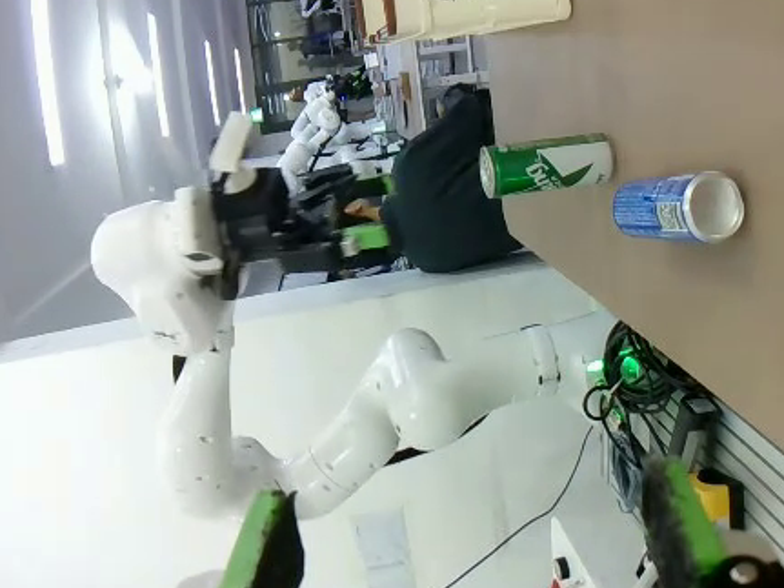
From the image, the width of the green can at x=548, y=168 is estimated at 5 cm.
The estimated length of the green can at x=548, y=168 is 14 cm.
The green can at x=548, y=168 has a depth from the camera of 64 cm.
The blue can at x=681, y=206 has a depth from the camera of 45 cm.
